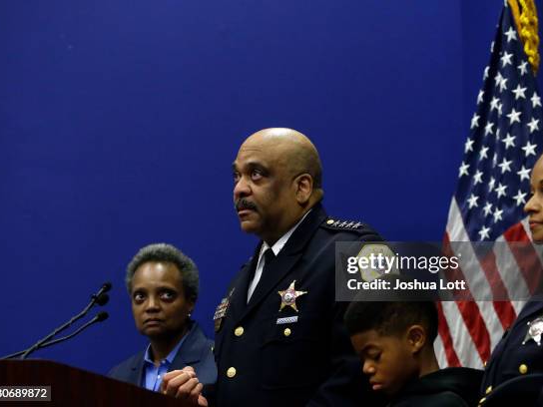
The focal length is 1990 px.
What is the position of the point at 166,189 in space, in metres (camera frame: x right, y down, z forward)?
(-0.47, -0.07, 8.94)

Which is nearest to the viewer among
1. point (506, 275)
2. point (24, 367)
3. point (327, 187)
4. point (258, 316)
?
point (24, 367)

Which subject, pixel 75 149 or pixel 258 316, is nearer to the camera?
pixel 258 316

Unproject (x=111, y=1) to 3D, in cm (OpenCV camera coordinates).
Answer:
(-74, -94, 925)

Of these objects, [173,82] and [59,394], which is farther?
[173,82]

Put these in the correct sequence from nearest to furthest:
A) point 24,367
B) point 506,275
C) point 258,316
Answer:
1. point 24,367
2. point 258,316
3. point 506,275

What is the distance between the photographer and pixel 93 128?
9.05m

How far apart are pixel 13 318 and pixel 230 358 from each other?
136 inches

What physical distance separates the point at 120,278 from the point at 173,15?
1.29 metres

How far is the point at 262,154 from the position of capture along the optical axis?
6.02 meters

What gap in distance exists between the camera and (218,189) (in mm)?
8876

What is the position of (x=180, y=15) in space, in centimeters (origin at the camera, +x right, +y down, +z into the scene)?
(-42, -87, 917)

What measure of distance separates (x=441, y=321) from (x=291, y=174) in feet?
6.11

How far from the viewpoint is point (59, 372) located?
3.89 m

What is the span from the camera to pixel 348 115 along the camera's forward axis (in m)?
8.80

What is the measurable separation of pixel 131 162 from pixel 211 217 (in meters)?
0.47

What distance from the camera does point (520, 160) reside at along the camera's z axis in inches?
290

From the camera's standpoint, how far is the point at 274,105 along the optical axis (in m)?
8.90

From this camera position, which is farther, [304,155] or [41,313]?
[41,313]

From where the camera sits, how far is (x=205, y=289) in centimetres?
871

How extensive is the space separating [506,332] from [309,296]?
0.69m

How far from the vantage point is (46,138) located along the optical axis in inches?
357

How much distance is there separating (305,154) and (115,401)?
2215 mm
